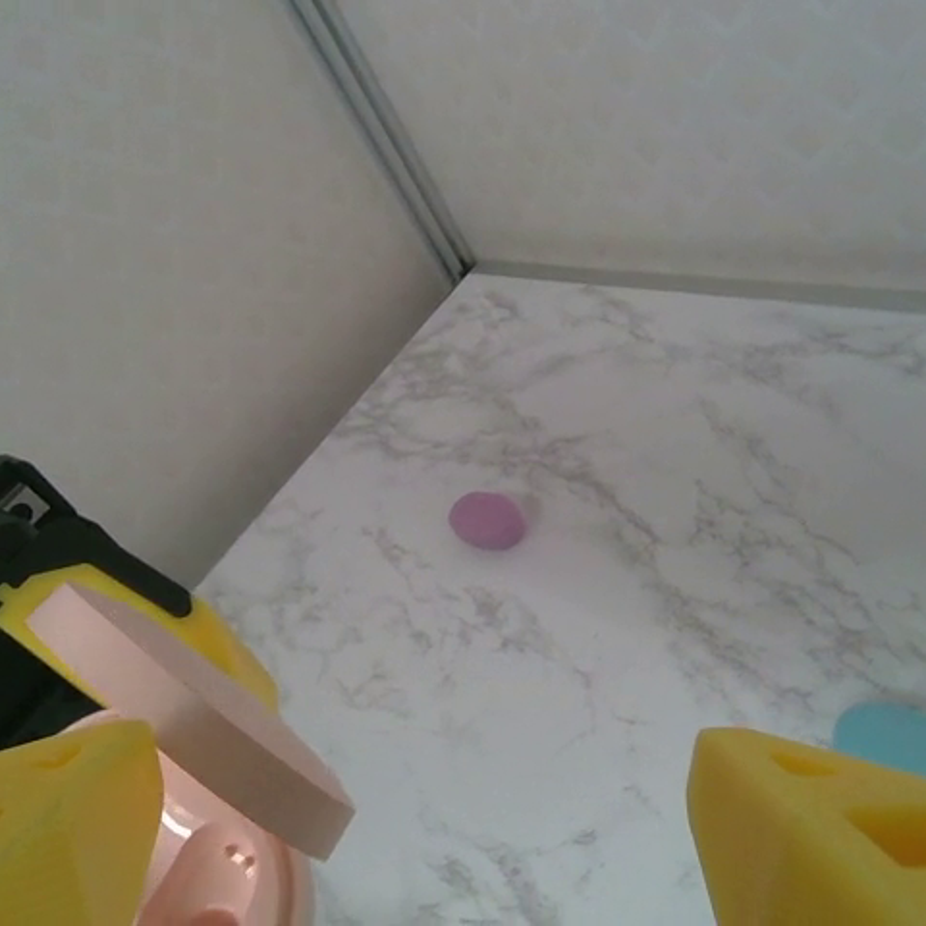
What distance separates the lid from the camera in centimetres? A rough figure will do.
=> Roughly 9 cm from the viewpoint.
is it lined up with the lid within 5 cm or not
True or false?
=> true
